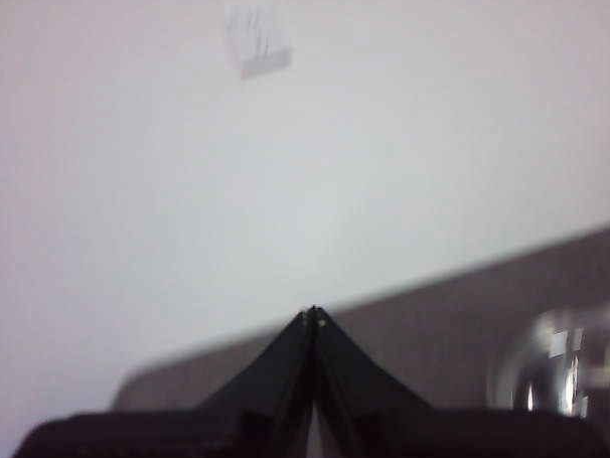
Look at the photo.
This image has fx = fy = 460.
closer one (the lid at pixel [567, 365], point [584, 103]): the lid at pixel [567, 365]
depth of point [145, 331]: 82 cm
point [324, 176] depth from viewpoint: 79 cm
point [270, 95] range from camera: 74 cm
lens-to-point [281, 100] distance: 75 cm
